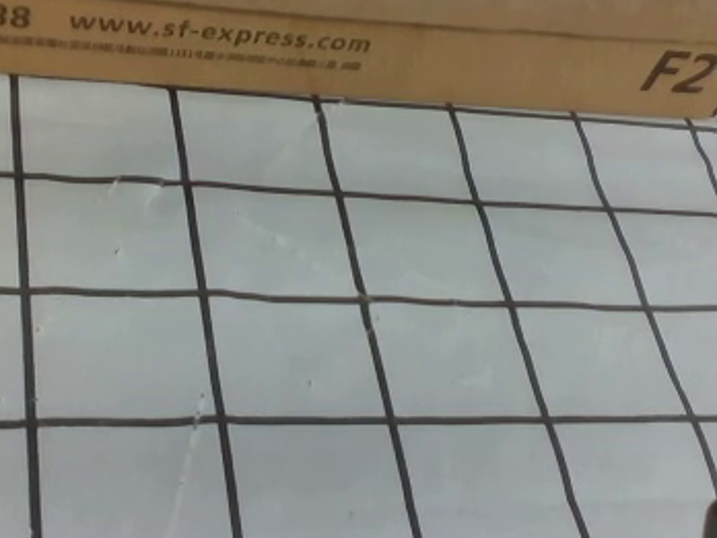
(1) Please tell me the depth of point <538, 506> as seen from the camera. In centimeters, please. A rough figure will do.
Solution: That's 35 cm.
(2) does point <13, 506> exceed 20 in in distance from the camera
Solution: no
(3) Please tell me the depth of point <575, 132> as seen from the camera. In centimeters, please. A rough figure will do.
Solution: Maybe 45 cm.
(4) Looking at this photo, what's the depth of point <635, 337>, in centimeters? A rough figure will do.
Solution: Roughly 40 cm.
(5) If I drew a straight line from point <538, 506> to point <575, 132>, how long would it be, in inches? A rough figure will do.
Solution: My estimate is 6 in.
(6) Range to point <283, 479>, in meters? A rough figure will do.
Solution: I'd estimate 0.32 m.
